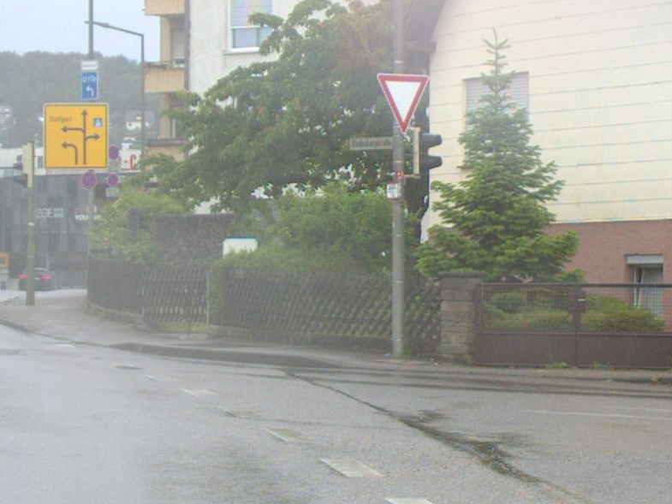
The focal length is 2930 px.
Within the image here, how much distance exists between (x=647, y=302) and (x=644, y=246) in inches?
107

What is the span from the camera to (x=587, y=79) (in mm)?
40841

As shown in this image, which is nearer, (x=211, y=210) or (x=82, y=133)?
(x=211, y=210)

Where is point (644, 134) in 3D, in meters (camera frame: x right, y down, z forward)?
(4.15, -1.57, 39.67)

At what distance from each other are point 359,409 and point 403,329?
1224 centimetres

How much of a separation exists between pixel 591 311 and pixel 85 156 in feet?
106

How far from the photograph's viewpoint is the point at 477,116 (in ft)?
142

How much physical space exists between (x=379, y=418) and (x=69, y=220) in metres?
43.5

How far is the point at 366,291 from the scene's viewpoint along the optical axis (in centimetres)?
4070

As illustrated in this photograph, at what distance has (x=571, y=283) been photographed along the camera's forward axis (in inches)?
1448

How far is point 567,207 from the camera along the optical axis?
122ft

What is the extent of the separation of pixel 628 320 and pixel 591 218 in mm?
4495

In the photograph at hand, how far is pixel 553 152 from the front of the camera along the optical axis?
122 feet

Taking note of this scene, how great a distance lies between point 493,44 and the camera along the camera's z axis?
42.9 m

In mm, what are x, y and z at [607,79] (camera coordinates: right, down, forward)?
(3725, -2363, 40430)

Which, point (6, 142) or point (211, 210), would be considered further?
point (6, 142)

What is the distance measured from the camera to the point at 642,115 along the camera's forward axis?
39.6m

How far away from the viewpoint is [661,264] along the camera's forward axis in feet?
130

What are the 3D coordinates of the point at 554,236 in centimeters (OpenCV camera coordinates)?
(272, -19, 3658)

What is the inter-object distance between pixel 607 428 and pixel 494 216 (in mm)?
13993
